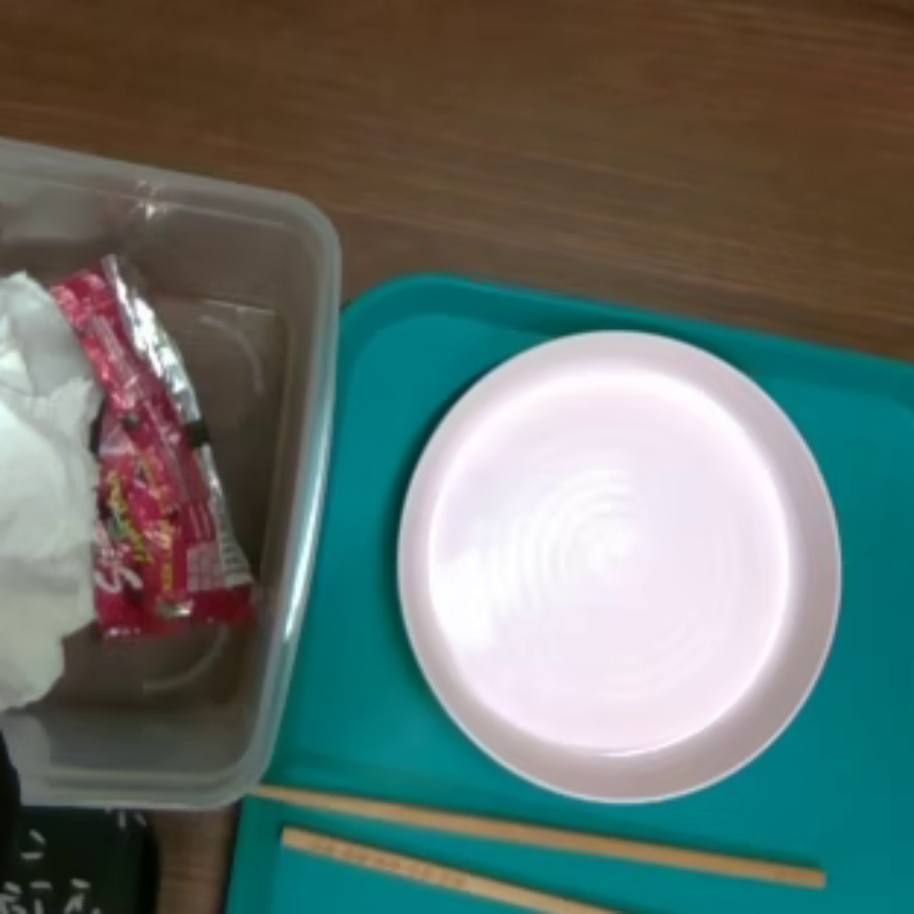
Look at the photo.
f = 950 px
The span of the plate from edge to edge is 187 mm.
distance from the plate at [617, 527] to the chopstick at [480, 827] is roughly 132 mm
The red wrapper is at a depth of 353 mm.
